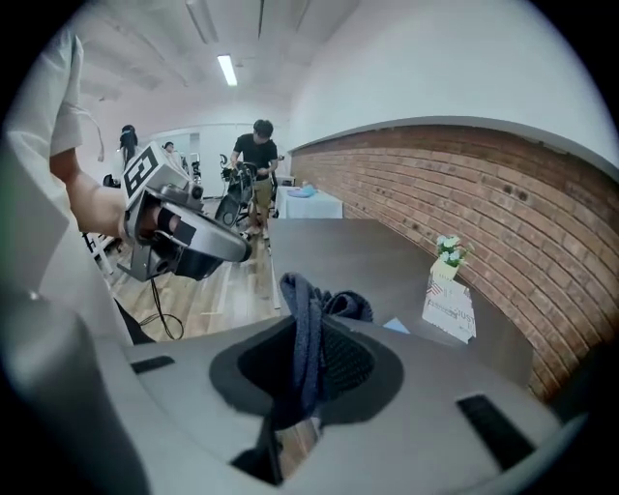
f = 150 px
Operator: For this image, is the camera closer to pixel <382, 321> or not, when compared with the cloth near <308, 325>?
Robot: No
Operator: Tell me the distance from the viewpoint to pixel <310, 227>.
Robot: Around 0.765 meters
Operator: what is distance between pixel <427, 272> and the cloth near <308, 325>
Robot: Around 0.664 meters
Operator: Please identify which of pixel <427, 272> and pixel <235, 286> is nearest the camera.
Robot: Pixel <427, 272>
Operator: Where along the depth axis is pixel <375, 235>, counting from the camera?
Robot: Around 0.780 meters
